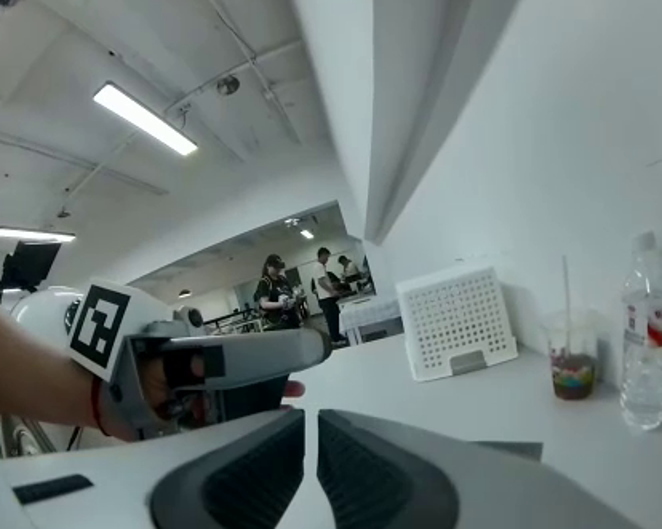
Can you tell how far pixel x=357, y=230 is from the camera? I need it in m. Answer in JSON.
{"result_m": 3.495}
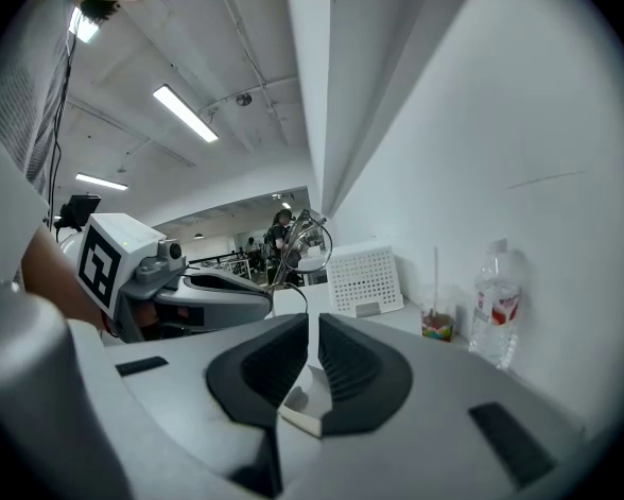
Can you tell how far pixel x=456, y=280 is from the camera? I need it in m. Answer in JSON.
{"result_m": 0.284}
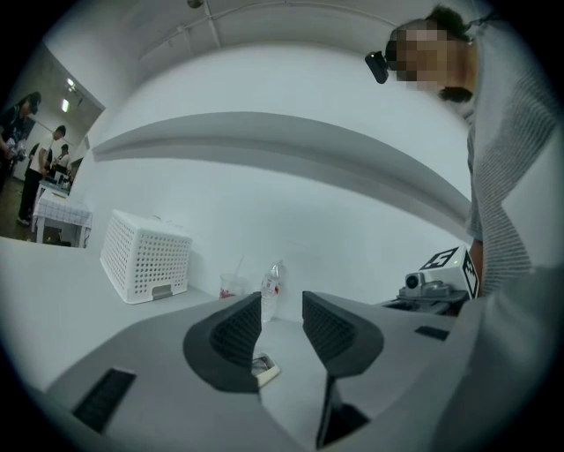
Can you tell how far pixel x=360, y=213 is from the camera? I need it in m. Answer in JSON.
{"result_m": 0.498}
